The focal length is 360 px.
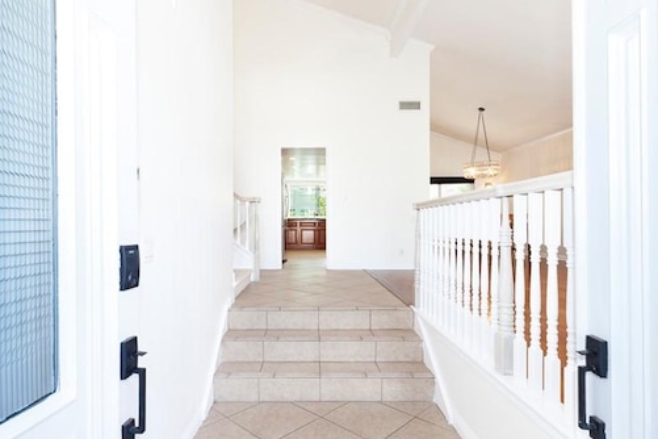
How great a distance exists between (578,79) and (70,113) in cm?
111

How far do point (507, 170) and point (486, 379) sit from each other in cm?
932

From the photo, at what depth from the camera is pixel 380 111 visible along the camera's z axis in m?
5.71

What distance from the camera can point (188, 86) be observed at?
6.56ft

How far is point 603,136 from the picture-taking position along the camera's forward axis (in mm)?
810

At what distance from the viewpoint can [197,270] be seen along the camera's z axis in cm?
213

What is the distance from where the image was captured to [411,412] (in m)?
2.37

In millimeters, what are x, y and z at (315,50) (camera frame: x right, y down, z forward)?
(-221, -2624, 5675)

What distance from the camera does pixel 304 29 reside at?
5.67 metres

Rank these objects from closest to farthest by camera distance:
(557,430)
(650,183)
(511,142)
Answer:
1. (650,183)
2. (557,430)
3. (511,142)

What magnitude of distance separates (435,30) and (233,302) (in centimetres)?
450

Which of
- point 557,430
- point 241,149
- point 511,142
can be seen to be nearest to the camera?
point 557,430

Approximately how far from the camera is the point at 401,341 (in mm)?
2781

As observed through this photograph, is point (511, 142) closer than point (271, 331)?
No

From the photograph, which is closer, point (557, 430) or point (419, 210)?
point (557, 430)

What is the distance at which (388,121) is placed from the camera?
5711 millimetres

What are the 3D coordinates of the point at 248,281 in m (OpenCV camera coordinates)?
(-0.97, 0.75, 4.25)

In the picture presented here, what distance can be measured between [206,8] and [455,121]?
747 cm

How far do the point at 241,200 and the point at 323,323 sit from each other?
6.96 ft

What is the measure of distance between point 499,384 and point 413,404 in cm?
93

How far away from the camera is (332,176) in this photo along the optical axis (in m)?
5.70

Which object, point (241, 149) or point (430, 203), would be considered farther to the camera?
point (241, 149)

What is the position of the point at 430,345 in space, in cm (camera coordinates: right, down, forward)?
(73, 91, 266)
